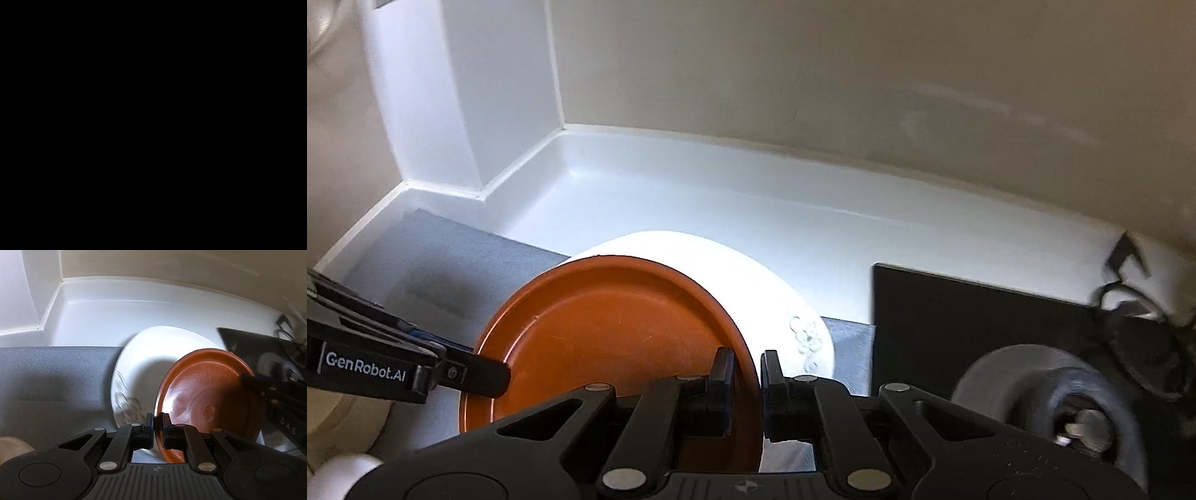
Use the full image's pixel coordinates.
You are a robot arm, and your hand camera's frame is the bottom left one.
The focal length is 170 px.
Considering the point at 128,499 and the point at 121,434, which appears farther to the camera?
the point at 121,434

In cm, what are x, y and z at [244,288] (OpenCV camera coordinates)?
(24.5, -23.6, 36.1)

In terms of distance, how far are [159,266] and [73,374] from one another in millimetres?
273

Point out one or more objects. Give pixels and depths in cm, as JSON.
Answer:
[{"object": "grey mat", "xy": [46, 383], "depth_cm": 20.9}, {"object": "white plate", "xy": [145, 352], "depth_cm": 24.7}]

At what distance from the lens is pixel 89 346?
0.255 m

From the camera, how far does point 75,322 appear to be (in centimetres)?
29.2

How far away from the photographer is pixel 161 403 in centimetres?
14.9

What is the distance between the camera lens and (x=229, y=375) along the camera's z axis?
0.578 feet

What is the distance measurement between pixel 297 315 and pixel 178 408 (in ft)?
2.225

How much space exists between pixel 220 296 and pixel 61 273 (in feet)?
1.251

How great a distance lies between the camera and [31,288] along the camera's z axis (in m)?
0.171

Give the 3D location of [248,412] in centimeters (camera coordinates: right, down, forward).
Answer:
(10.9, 4.2, 16.7)

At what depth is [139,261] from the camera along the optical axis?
0.286 meters

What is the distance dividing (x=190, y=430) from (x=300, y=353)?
611mm

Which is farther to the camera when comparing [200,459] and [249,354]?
[249,354]

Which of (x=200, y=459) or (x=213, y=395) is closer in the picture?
(x=200, y=459)

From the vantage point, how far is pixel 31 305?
18.7cm

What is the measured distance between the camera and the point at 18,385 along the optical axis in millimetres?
193
